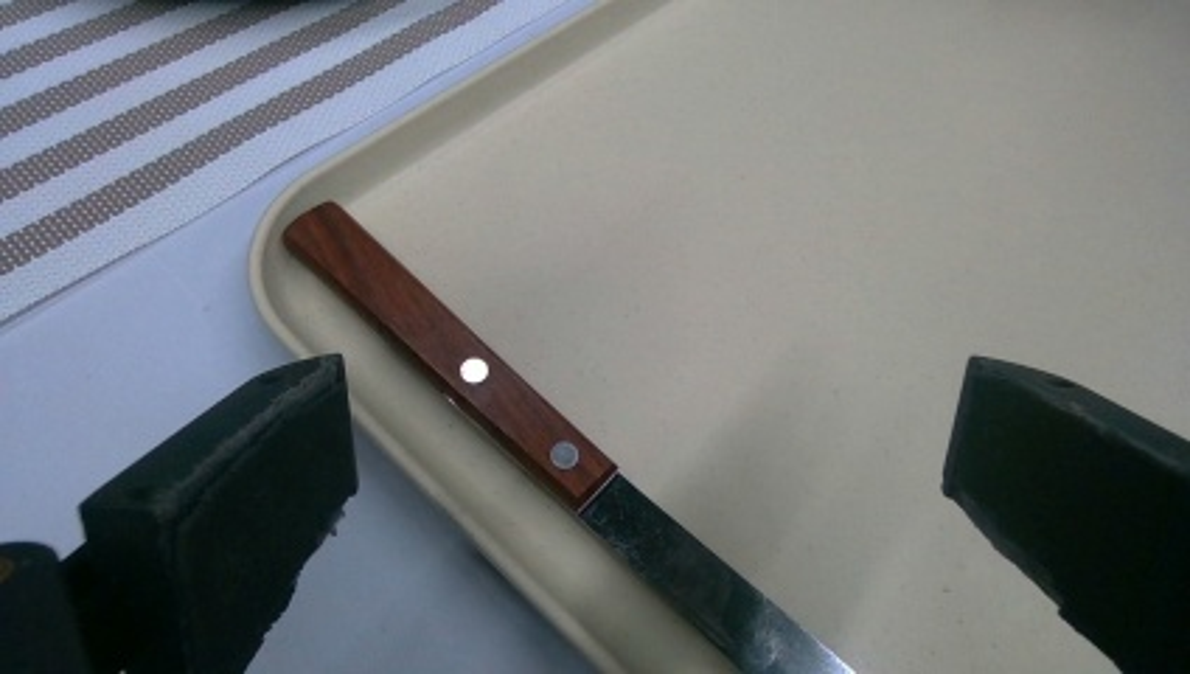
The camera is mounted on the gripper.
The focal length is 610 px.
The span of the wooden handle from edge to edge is 1.4 cm.
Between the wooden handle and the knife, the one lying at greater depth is the wooden handle.
